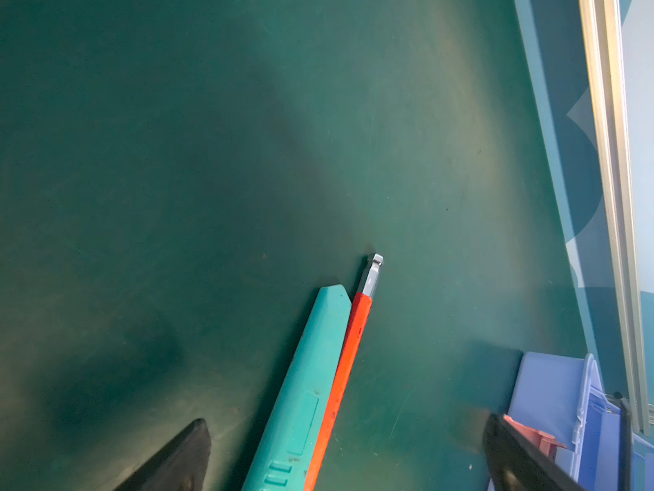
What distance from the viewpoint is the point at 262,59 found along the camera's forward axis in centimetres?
14.3

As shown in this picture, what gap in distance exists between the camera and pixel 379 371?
0.588 feet

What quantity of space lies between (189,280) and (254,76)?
9.5cm

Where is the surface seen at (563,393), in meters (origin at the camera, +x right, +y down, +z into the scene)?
(0.260, 0.151, 0.271)

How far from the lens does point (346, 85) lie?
0.571ft

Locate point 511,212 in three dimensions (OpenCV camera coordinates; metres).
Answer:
(0.229, -0.037, 0.326)

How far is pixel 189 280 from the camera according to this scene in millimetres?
117

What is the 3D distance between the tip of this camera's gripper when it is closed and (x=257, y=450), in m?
0.061

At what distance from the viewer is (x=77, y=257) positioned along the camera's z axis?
0.099m

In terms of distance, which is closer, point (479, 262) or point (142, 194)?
point (142, 194)

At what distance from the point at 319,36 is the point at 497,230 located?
0.848 feet

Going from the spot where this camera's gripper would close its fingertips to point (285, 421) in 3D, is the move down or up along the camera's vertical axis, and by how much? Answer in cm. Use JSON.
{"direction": "down", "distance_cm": 1.9}

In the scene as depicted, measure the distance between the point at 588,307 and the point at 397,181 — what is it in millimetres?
629

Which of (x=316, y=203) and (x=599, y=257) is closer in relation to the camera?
(x=316, y=203)

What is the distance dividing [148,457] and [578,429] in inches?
14.17

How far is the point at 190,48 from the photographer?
4.89 inches

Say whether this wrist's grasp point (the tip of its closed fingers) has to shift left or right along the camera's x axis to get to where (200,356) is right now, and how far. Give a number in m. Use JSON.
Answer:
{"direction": "left", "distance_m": 0.059}

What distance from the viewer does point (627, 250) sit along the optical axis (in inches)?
15.93

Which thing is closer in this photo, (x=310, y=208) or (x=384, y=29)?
(x=310, y=208)

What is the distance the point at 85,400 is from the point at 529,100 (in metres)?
0.521

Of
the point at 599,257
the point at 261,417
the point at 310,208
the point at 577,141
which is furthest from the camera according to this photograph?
the point at 599,257

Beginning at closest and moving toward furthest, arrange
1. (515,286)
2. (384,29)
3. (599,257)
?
(384,29), (515,286), (599,257)

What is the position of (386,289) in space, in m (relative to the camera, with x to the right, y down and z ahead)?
(0.042, 0.029, 0.186)

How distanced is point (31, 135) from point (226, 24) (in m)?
0.086

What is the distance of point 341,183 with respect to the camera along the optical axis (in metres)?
0.168

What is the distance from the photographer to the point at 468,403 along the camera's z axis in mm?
248

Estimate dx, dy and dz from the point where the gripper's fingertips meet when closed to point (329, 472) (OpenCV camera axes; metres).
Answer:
(-0.004, 0.066, 0.061)
